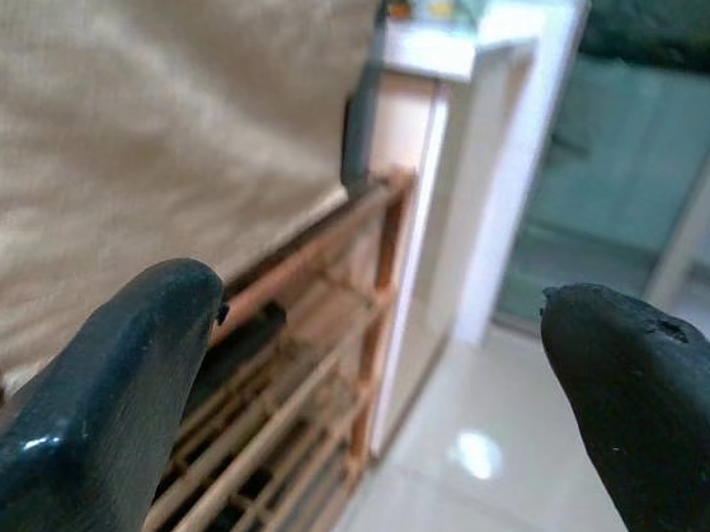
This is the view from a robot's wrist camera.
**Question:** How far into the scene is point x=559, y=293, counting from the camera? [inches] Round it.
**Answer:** That's 4 inches.

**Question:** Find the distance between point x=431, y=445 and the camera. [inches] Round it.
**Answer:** Approximately 41 inches.

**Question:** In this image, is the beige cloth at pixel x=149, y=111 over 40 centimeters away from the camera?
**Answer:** no

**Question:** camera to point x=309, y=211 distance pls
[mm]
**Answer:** Close to 448 millimeters.

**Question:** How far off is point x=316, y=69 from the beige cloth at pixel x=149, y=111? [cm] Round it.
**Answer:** Best guess: 16 centimeters.

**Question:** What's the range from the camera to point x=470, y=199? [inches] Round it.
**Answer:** Its depth is about 38 inches.

